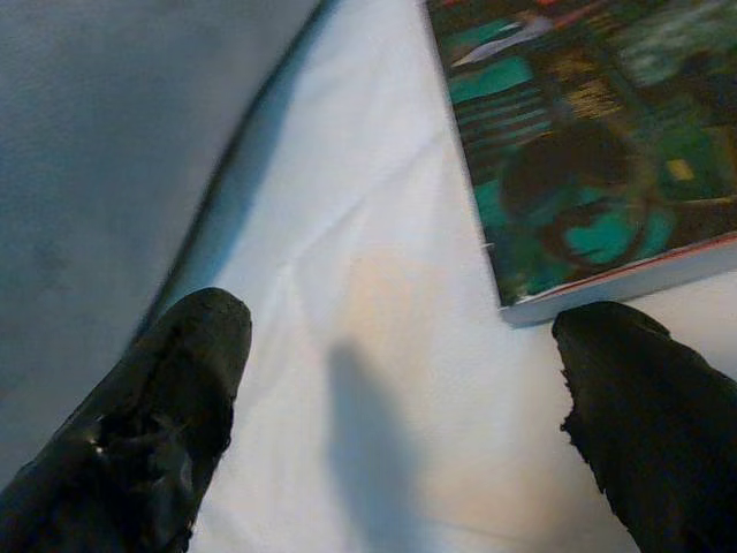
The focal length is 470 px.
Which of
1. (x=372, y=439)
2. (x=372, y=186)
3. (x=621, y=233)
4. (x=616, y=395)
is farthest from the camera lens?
(x=372, y=186)

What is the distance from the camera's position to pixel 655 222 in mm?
96

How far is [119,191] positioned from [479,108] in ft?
0.39

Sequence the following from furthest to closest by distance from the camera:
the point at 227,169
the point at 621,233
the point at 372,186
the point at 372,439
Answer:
the point at 227,169 > the point at 372,186 > the point at 372,439 > the point at 621,233

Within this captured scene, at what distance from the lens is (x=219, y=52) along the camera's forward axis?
0.18 meters

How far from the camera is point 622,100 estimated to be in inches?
4.35

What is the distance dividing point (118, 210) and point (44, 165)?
2.7 centimetres

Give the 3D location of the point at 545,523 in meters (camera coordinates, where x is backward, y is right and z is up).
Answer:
(-0.097, 0.037, -0.052)

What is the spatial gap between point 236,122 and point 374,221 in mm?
90

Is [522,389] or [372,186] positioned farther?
[372,186]

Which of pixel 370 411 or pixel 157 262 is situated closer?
pixel 370 411

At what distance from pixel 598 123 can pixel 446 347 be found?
66 mm

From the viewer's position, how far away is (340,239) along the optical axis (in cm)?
16.0

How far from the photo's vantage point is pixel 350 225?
0.16 m

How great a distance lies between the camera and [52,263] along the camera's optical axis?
14.5 centimetres

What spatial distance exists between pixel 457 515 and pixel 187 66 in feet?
0.54

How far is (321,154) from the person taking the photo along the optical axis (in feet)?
0.60

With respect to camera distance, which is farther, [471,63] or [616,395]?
[471,63]

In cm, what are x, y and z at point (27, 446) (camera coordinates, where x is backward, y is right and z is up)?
(-16.0, -11.5, -5.8)

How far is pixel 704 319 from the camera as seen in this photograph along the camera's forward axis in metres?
0.09

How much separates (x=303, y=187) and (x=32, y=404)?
0.390ft

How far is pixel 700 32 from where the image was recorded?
0.11m

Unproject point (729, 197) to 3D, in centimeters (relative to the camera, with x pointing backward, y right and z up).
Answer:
(-9.1, 7.1, 1.5)
